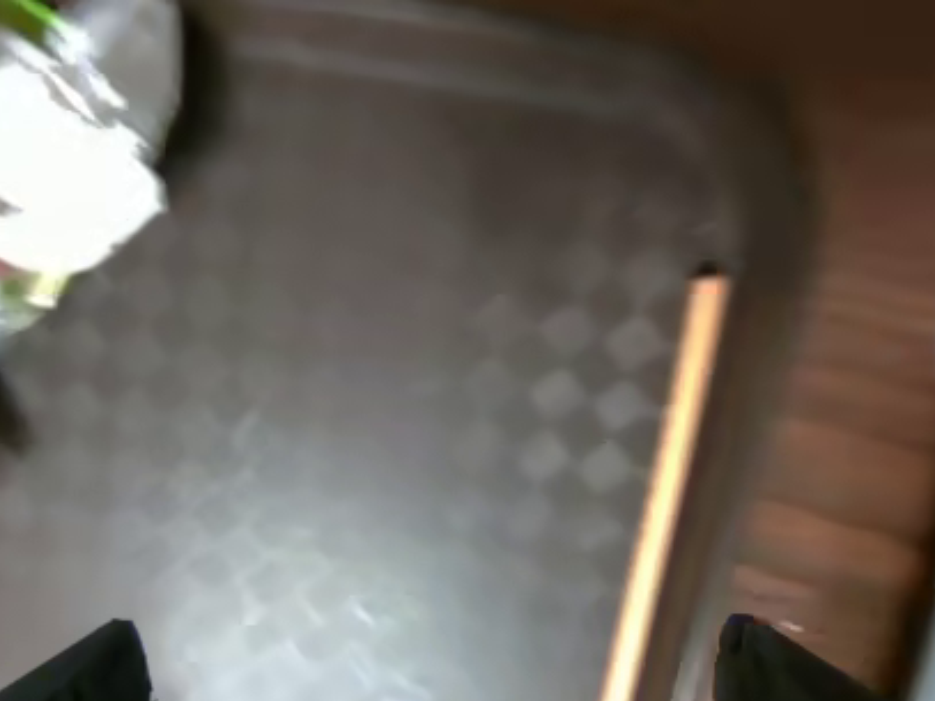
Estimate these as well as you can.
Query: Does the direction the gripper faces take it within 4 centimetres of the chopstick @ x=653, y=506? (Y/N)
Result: N.
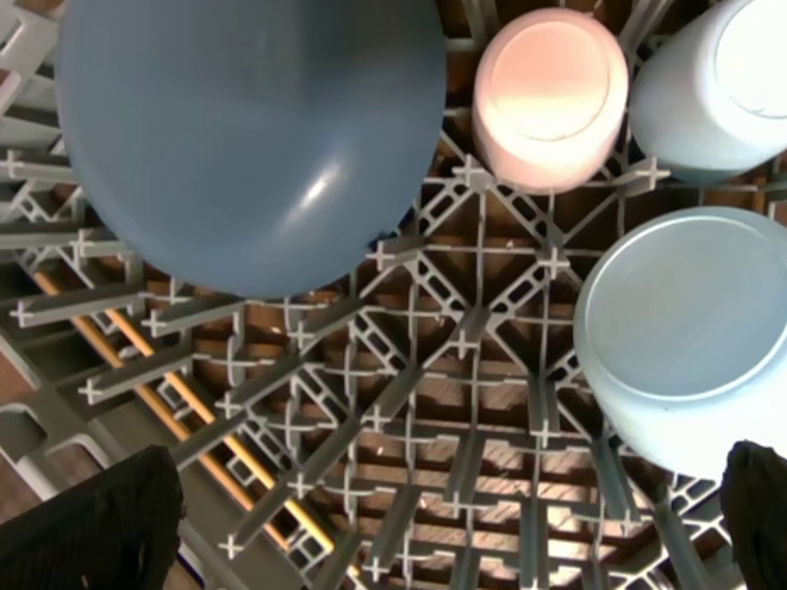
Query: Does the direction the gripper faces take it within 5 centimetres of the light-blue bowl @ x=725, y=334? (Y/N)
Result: N.
